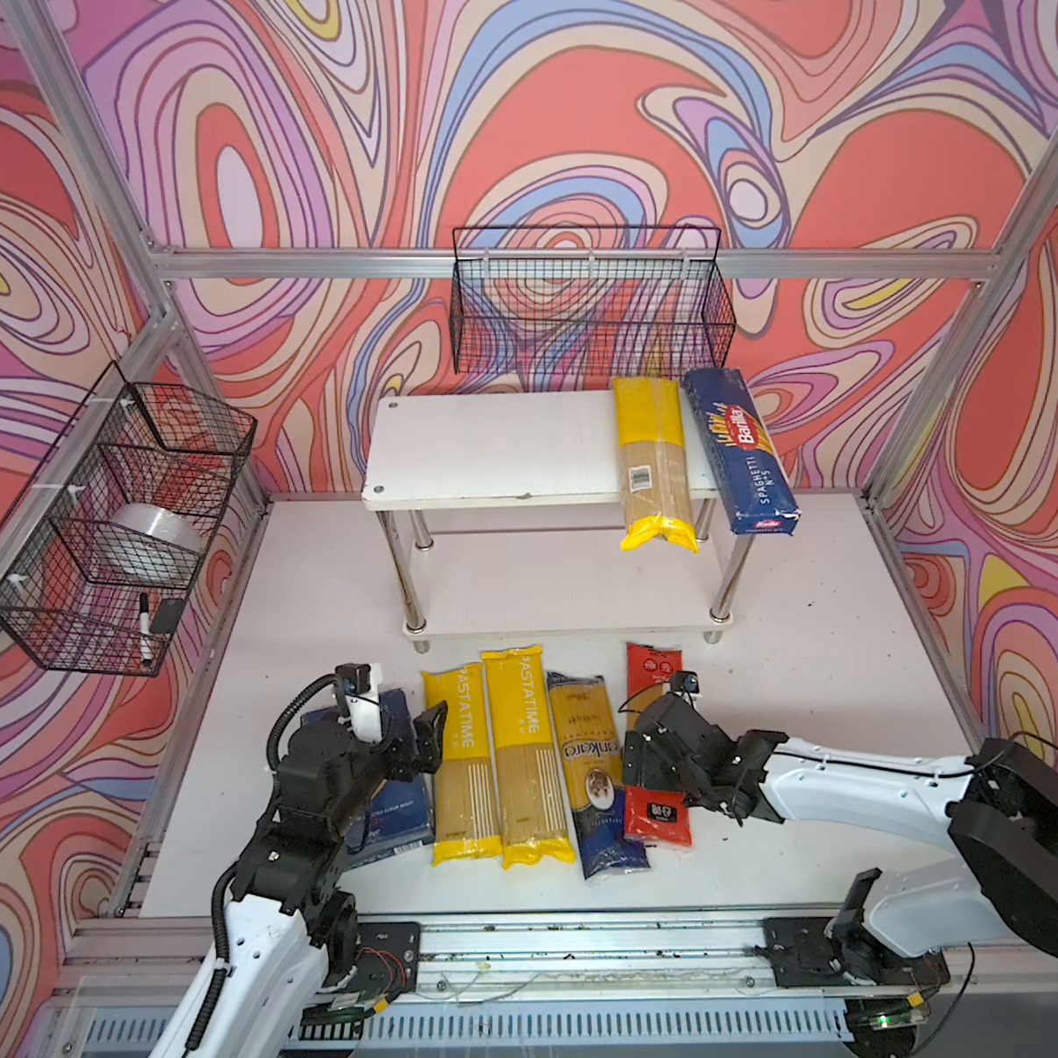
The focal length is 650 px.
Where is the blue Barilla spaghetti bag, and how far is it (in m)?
(756, 508), 0.688 m
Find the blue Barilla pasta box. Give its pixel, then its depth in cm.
(398, 815), 78.9 cm
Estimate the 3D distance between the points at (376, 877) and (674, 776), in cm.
39.8
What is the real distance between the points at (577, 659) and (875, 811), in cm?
52.8
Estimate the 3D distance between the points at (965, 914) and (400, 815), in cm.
58.0
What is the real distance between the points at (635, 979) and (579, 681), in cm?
37.6
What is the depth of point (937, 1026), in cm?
70.0
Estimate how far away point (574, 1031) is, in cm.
71.0
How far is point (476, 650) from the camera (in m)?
1.011
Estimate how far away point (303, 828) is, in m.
0.617
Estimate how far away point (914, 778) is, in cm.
50.7
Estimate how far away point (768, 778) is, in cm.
60.4
